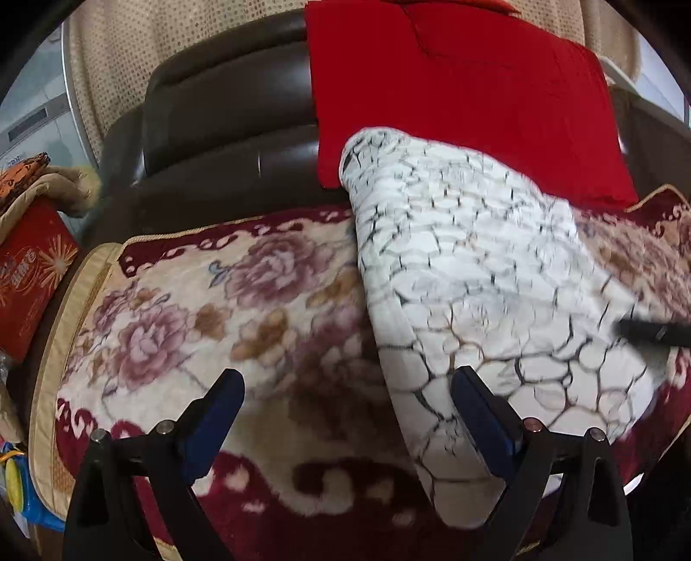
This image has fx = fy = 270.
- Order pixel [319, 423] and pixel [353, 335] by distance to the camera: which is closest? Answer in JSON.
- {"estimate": "pixel [319, 423]"}
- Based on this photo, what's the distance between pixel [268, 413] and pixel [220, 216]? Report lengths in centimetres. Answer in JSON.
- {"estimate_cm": 41.9}
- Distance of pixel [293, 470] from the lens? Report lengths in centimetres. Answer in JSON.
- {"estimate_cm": 15.7}
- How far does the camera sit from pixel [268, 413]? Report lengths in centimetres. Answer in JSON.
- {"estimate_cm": 18.8}
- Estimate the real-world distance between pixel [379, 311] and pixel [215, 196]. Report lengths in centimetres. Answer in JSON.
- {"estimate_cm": 45.8}
